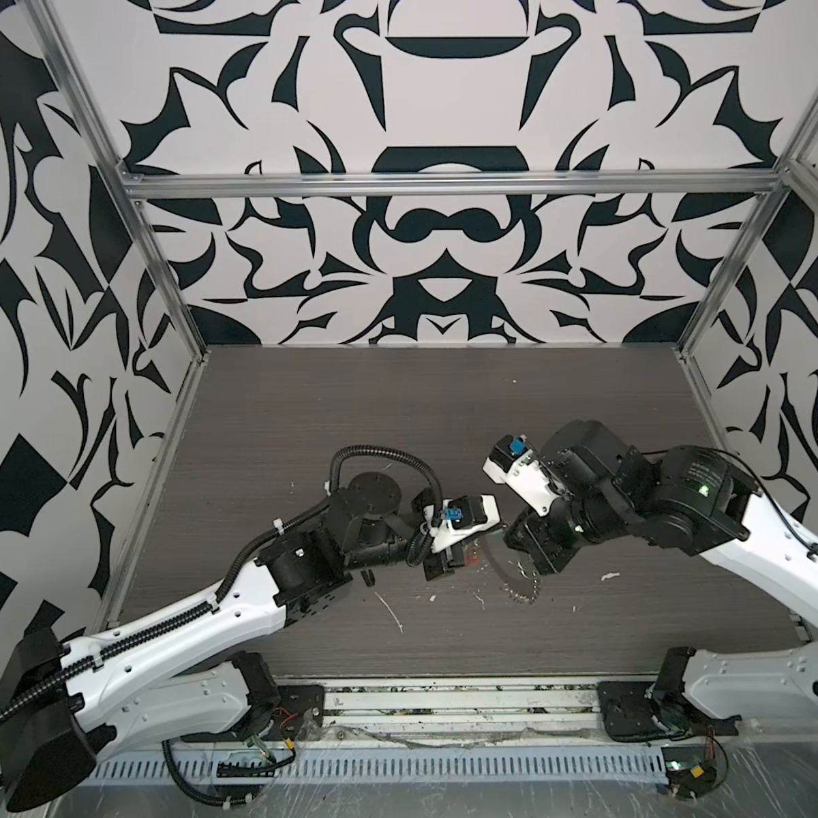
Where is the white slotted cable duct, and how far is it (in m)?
(534, 763), 0.721 m
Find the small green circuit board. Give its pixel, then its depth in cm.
(683, 766), 72.9 cm
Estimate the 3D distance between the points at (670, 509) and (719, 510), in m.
0.04
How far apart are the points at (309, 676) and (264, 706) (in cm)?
14.6
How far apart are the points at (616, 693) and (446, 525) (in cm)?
45.4
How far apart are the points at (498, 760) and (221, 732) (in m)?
0.38
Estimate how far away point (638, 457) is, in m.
0.48
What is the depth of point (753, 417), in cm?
103.4
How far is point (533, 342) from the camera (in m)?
1.27
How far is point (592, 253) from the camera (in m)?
1.09
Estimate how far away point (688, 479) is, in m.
0.43
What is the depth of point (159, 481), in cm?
104.9
